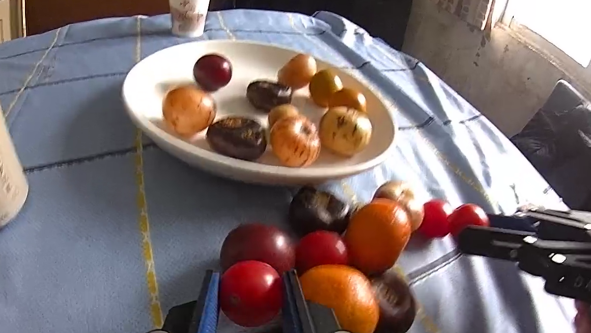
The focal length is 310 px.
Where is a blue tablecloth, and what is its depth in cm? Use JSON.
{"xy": [76, 265], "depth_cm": 16.6}
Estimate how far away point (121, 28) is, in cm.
46.0
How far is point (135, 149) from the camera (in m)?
0.24
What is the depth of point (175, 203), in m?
0.21
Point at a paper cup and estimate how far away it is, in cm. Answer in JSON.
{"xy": [189, 9], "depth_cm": 41.6}
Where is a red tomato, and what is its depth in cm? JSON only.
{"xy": [250, 293], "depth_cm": 10.9}
